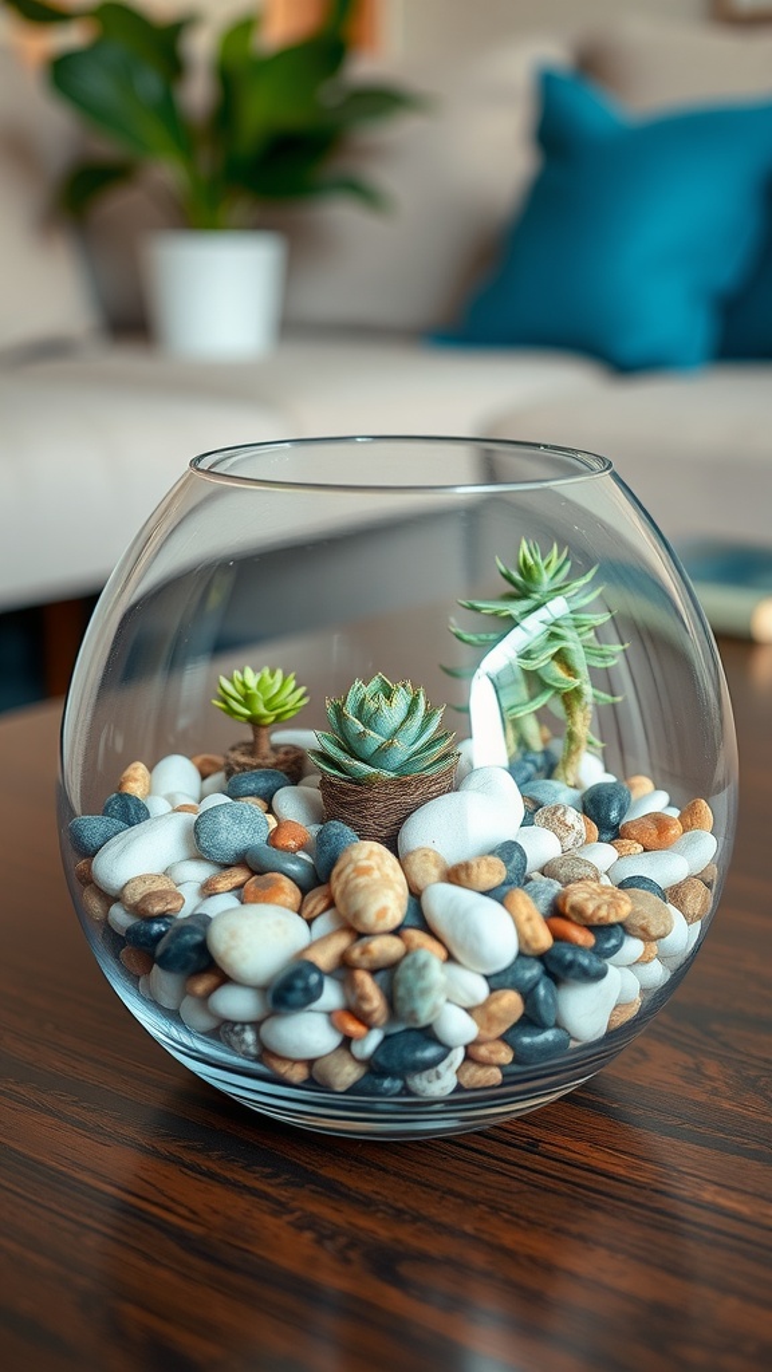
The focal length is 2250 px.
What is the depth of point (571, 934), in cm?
75.2
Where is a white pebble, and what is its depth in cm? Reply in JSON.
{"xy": [460, 824], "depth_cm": 76.3}
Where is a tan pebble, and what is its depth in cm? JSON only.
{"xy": [370, 888], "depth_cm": 73.8}
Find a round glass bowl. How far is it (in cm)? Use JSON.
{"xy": [379, 811], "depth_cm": 78.6}
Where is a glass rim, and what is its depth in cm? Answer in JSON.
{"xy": [398, 488], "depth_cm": 71.7}
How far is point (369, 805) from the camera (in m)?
0.788
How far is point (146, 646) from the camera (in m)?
0.838
